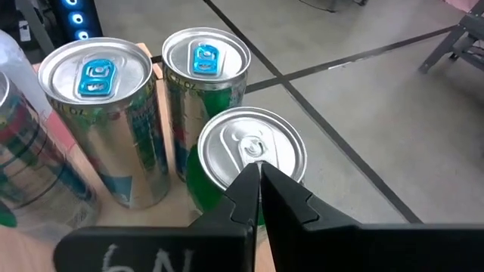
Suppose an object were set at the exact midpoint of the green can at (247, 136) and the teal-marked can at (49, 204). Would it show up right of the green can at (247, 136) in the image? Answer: No
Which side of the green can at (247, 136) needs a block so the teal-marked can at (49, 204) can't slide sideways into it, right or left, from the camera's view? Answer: Left
